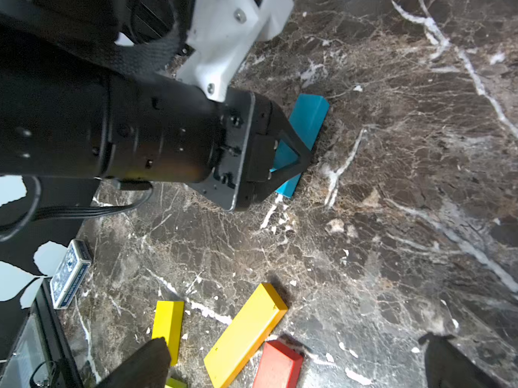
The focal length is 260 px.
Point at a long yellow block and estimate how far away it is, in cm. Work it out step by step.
Position in the image: (263, 309)
Edges: (210, 379), (277, 292)
Size in pixels = √((277 - 210)² + (379 - 292)²) = 110 px
Actual size ≈ 9.4 cm
Depth = focal length × actual size / size in pixels = 260 × 9.4 / 110 = 22.2 cm
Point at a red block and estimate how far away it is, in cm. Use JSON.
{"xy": [281, 363], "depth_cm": 19.4}
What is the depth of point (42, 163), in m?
0.101
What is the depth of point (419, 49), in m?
0.214
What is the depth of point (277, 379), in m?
0.193
